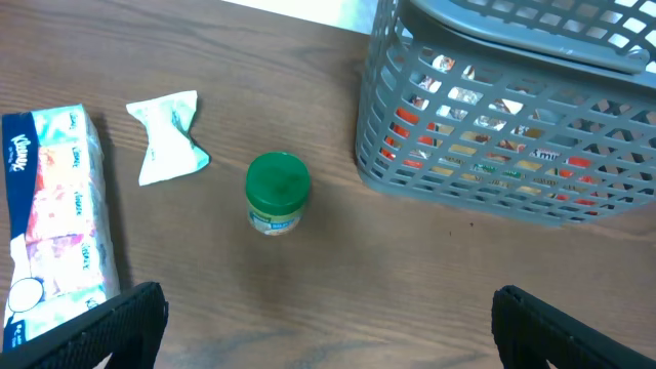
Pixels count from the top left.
The green-lidded jar seen at [279, 191]: how wide?
=> From the image, the width of the green-lidded jar seen at [279, 191] is estimated at 6.4 cm.
Which is at less depth: the twisted white-and-green wrapper seen at [169, 138] or the Kleenex tissue pack seen at [51, 221]?
=> The twisted white-and-green wrapper seen at [169, 138] and the Kleenex tissue pack seen at [51, 221] differ in depth, and the closer of them is the Kleenex tissue pack.
Please estimate how far the twisted white-and-green wrapper seen at [169, 138] lies from the Kleenex tissue pack seen at [51, 221].
=> The 3D distance between the twisted white-and-green wrapper seen at [169, 138] and the Kleenex tissue pack seen at [51, 221] comes to 13.8 cm.
The length of the green-lidded jar seen at [279, 191] is what?
=> A ruler laid along the green-lidded jar seen at [279, 191] would read about 9.6 cm.
